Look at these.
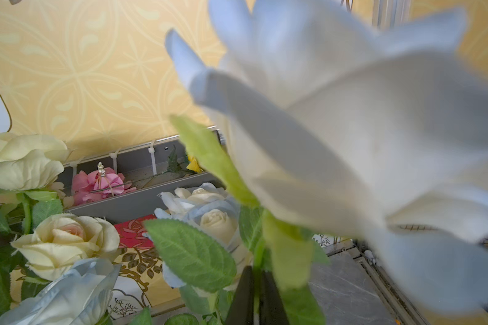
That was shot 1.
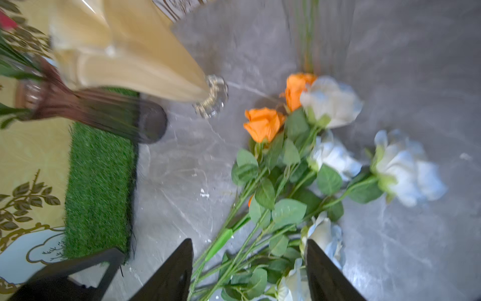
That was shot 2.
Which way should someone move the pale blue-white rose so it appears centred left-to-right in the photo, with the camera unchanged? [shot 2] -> left
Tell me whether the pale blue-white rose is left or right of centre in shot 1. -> left
